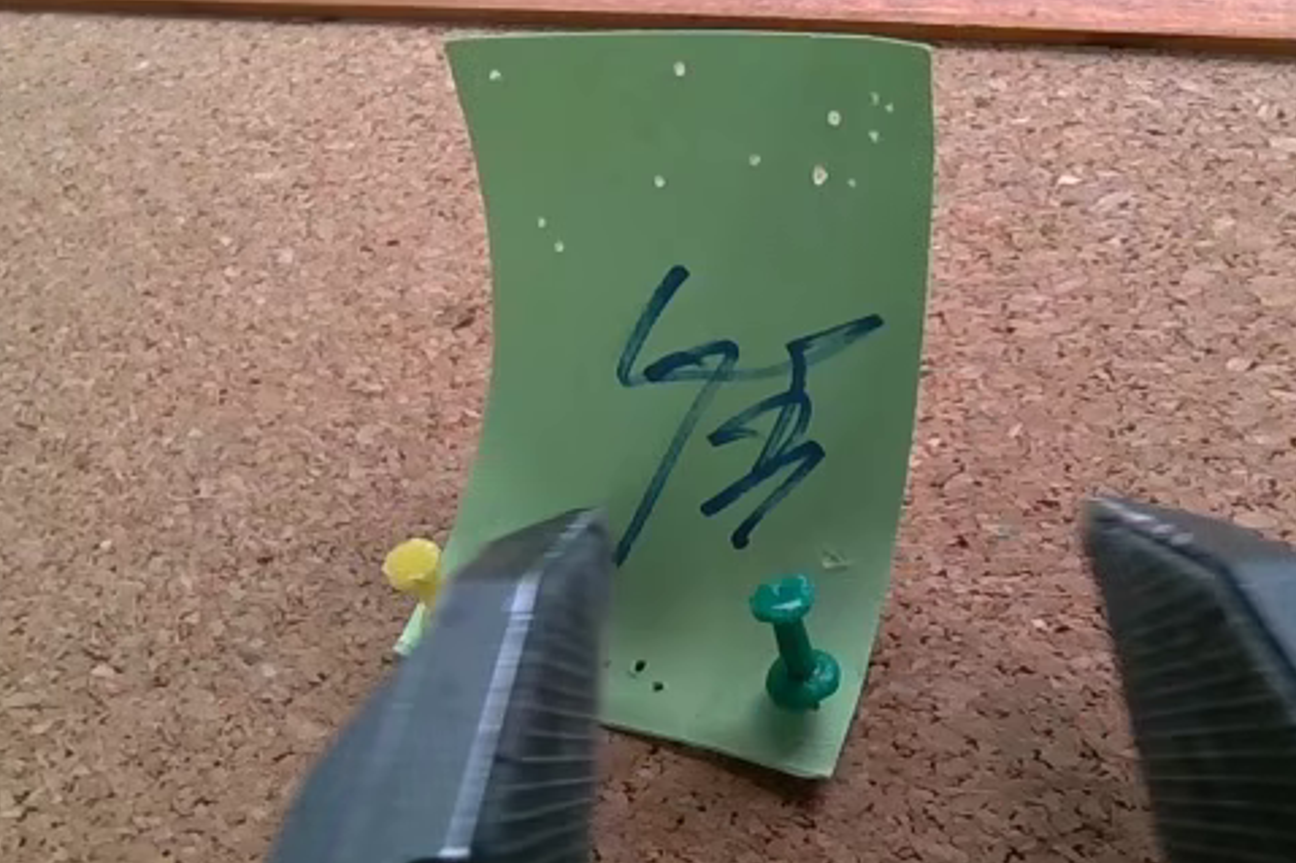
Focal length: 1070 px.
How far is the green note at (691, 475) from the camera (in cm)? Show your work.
Actual span ≈ 7.1 cm
Endpoints: (691, 33), (691, 742)
Apparent span = 742 − 33 = 709 px
Distance = focal length × actual span / apparent span = 1070 × 7.1 / 709 = 10.7 cm
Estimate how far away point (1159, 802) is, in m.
0.090
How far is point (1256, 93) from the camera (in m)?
0.159
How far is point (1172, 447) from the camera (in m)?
0.122
